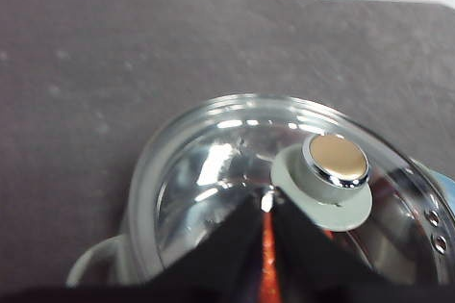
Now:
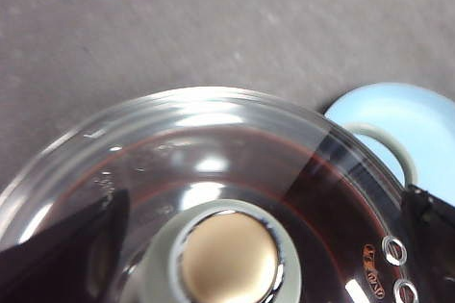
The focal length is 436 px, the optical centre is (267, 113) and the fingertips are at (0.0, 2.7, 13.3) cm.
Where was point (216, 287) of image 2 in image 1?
[331, 164]
